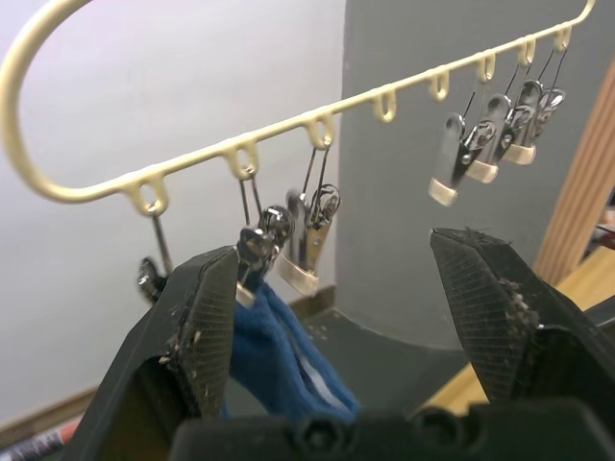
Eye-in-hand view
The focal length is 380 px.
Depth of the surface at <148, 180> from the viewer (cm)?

12.8 cm

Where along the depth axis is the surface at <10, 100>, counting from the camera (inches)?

4.5 in

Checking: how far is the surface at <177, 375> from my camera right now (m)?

0.064 m

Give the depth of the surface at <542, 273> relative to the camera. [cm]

47.5 cm

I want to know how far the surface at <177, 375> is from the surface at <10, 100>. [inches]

4.2 in

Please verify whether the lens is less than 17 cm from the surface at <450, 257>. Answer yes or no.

Yes

